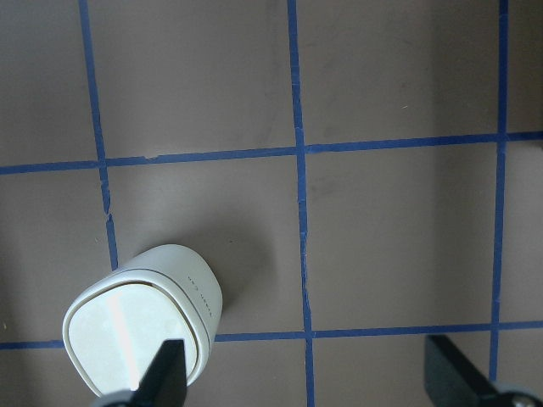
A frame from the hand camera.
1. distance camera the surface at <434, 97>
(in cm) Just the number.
45.4
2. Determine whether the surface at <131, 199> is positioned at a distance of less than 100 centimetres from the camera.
yes
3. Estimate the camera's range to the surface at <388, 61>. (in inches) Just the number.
17.7
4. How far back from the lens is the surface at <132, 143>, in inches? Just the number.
18.8
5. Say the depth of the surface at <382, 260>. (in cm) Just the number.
49.0
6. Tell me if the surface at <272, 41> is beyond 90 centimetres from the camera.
no
